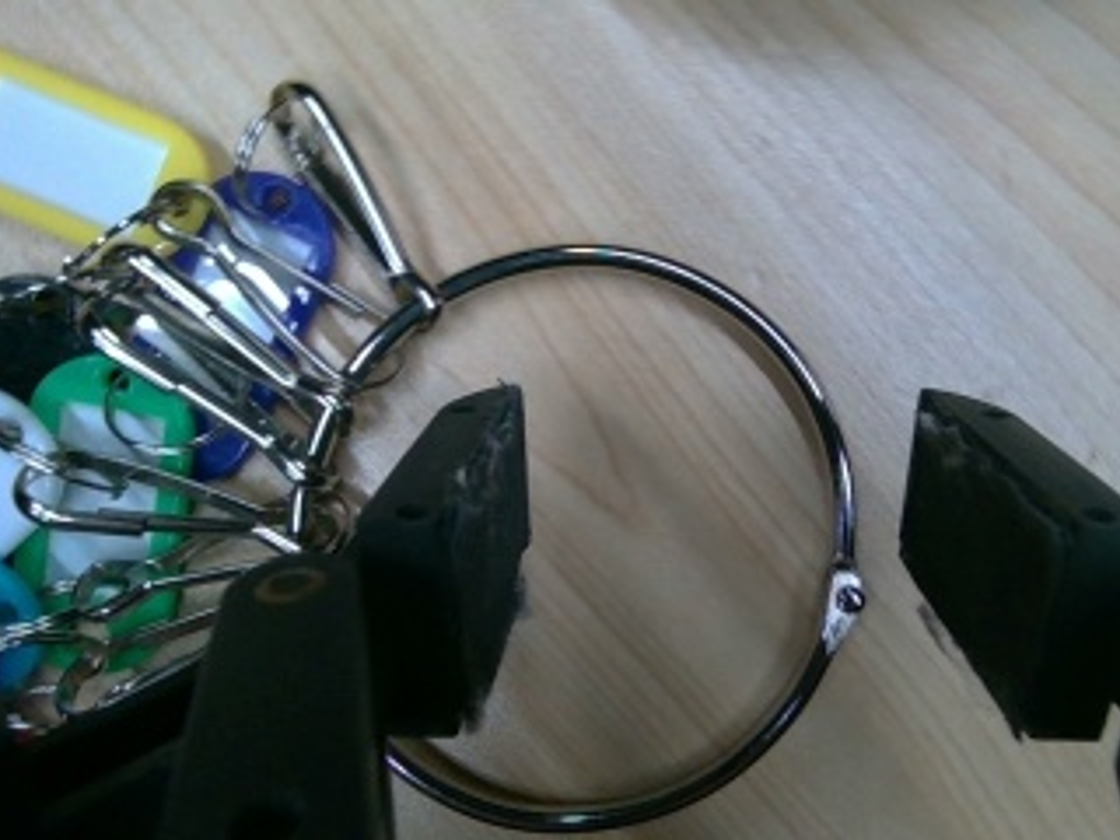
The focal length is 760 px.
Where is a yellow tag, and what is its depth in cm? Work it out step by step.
Position in the image: (47, 148)
Edges: (19, 220), (77, 81)
Apparent size = sqrt((77 - 19)**2 + (220 - 81)**2) = 151 px
Real size ~ 2.1 cm
Depth = focal length * real size / apparent size = 760 * 2.1 / 151 = 10.6 cm
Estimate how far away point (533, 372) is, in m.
0.117
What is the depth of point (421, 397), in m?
0.116
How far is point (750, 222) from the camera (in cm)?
11.9
